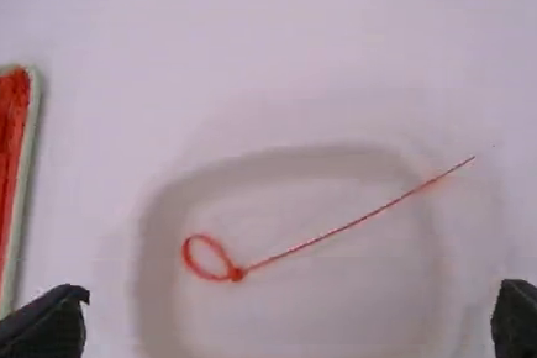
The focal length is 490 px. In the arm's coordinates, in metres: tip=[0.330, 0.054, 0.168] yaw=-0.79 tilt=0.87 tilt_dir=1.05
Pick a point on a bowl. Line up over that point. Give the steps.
Bowl: pixel (362, 317)
Where the gripper would land: (400, 320)
Gap right in the image ≈ -0.023 m
Gap up in the image ≈ 0.001 m
Image right, in the arm's axes = (cos(yaw), sin(yaw)) = (cos(-0.79), sin(-0.79)) = (0.704, -0.710)
Image up, in the arm's axes = (-sin(yaw), cos(yaw)) = (0.710, 0.704)
Move = gap right * image right + gap up * image up = -0.023 * (0.704, -0.710) + 0.001 * (0.710, 0.704) = (-0.015, 0.017) m
New position = tip + move = (0.330, 0.054) + (-0.015, 0.017) = (0.315, 0.071) m
Distance to move = sqrt((-0.015)^2 + 0.017^2) = 0.023 m
Lined up before moving (within 0.02 m)? 0.023 >= 0.02, so no
